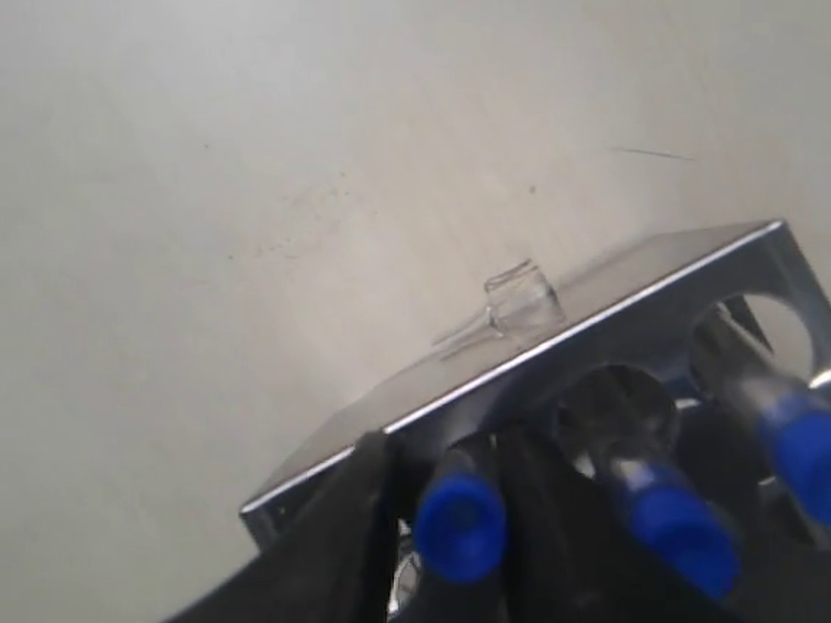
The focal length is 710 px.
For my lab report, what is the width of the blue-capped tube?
1.3 cm

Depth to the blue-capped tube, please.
9.7 cm

